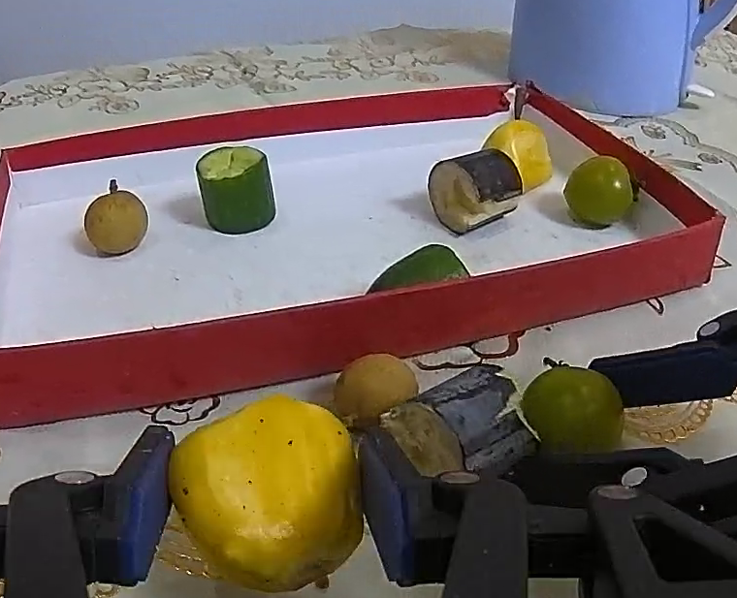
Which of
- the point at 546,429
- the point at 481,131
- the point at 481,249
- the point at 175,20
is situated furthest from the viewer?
the point at 175,20

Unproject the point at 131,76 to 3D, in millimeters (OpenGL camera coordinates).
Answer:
(-192, 184, -554)

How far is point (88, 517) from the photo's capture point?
0.326 feet

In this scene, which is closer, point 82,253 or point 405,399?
point 405,399

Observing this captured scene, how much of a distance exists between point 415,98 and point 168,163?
0.503 ft

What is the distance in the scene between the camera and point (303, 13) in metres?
1.16

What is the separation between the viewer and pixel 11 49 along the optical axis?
115.0 centimetres

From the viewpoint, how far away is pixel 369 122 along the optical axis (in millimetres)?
423

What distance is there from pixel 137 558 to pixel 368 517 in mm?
44

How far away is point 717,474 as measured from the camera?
152 mm

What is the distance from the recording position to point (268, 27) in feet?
3.82

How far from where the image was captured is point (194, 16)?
1.15 metres

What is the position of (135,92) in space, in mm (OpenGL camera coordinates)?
(-176, 158, -520)

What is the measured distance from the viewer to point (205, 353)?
23.7 centimetres

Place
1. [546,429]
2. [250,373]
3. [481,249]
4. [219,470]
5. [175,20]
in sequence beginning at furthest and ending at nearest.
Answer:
[175,20] > [481,249] > [250,373] > [546,429] > [219,470]

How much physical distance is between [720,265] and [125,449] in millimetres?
294

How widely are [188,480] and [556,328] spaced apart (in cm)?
19.7

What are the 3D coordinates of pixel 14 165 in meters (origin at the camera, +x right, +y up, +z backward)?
(-0.190, 0.072, -0.354)

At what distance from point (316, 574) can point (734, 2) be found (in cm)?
55.1

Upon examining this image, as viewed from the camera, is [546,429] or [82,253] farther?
[82,253]

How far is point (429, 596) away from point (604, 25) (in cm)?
45.6

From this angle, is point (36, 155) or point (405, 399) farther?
point (36, 155)

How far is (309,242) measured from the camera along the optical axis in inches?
13.37
